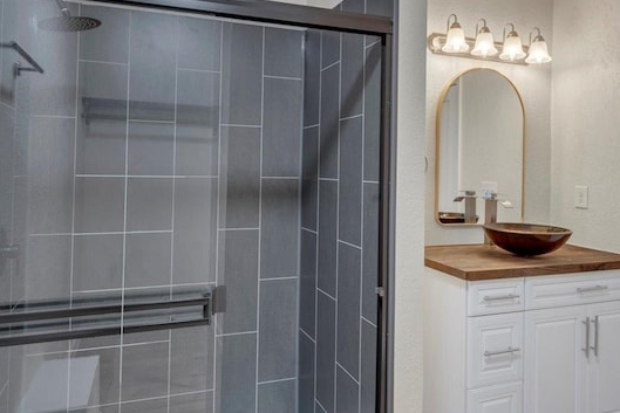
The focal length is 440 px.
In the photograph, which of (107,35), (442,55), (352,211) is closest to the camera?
(107,35)

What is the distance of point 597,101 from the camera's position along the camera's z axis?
2569mm

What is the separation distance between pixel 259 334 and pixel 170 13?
1.57m

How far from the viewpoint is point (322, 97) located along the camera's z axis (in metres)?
2.08

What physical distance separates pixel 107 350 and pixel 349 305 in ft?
3.08

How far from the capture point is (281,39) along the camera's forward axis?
2.13m

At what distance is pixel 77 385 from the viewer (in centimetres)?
133

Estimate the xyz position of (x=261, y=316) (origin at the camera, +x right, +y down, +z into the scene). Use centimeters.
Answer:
(-25, 56, 226)

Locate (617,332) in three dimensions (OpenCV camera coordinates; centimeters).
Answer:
(157, 64, 226)

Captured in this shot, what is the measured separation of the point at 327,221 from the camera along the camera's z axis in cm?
206

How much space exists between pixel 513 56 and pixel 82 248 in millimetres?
2526

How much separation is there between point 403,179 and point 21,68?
4.14 feet

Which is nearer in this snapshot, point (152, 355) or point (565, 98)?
point (152, 355)

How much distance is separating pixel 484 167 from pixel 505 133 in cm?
27

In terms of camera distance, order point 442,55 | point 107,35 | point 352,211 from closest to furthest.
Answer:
point 107,35 < point 352,211 < point 442,55

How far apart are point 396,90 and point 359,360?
3.49ft

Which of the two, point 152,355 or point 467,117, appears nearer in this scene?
point 152,355

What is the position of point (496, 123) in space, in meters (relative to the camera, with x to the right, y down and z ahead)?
(1.16, -0.52, 2.70)

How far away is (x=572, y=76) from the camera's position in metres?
2.72

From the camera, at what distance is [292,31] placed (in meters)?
2.18

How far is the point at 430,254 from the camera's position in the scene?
2.35 m

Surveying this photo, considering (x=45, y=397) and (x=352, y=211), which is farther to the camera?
(x=352, y=211)

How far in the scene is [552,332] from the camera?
6.91ft
